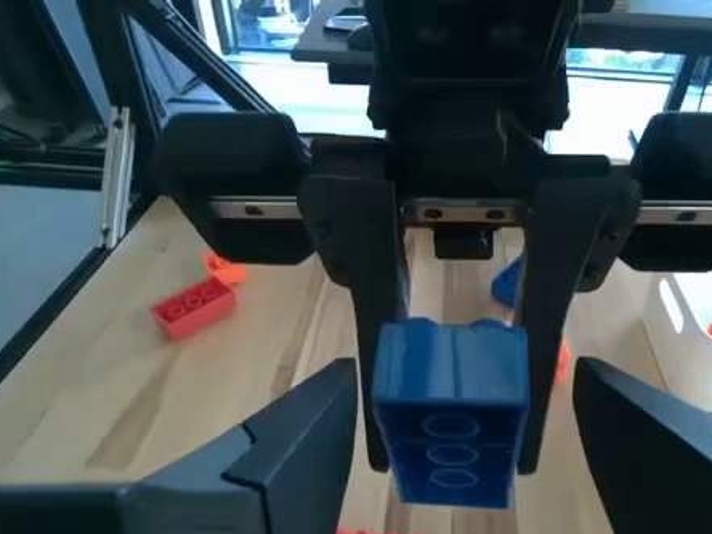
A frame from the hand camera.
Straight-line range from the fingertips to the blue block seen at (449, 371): 1.4 centimetres.
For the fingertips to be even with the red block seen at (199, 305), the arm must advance 32.6 centimetres.
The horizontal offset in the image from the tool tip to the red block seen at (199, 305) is 20.7 centimetres to the left.
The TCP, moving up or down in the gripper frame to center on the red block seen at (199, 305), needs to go 11.7 centimetres down.
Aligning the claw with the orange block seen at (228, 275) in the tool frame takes 19.6 centimetres to the left and 10.4 centimetres down.
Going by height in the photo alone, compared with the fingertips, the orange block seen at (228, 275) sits higher.
